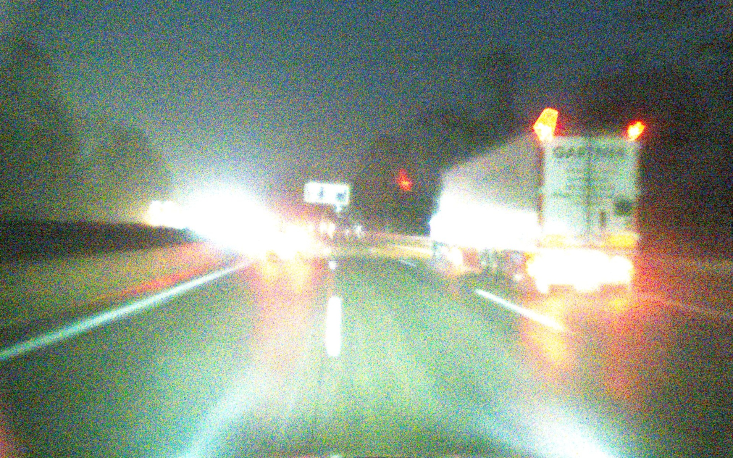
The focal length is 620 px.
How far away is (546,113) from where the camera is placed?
46.4 ft

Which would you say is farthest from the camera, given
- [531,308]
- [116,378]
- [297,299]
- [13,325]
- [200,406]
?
[297,299]

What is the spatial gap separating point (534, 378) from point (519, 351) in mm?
1258

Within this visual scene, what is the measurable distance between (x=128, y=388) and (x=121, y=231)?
14850 millimetres

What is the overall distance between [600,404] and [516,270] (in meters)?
8.89

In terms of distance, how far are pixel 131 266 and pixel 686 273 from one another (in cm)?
1340

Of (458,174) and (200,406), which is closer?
(200,406)

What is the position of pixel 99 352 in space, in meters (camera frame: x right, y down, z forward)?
(-3.43, 1.52, 7.74)

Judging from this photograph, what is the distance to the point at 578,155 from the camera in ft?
46.4

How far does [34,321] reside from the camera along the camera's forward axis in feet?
33.2

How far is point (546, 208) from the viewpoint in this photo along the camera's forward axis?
46.5 ft

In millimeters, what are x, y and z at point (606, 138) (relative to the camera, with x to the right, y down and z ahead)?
(5393, -1906, 14190)

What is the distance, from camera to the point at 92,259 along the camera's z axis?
13244 mm

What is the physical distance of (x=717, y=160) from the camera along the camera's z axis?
545 inches

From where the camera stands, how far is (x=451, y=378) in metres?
6.31

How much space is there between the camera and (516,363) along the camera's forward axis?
7278mm

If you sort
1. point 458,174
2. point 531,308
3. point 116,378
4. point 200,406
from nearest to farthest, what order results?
point 200,406
point 116,378
point 531,308
point 458,174

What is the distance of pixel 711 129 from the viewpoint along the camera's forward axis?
1399 cm

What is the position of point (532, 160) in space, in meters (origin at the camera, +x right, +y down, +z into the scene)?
(4.10, -1.58, 15.79)

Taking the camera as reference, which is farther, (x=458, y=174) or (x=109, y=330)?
(x=458, y=174)

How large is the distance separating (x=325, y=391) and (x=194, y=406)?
4.04 ft

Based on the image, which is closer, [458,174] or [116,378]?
[116,378]

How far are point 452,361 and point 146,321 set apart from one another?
18.4 ft
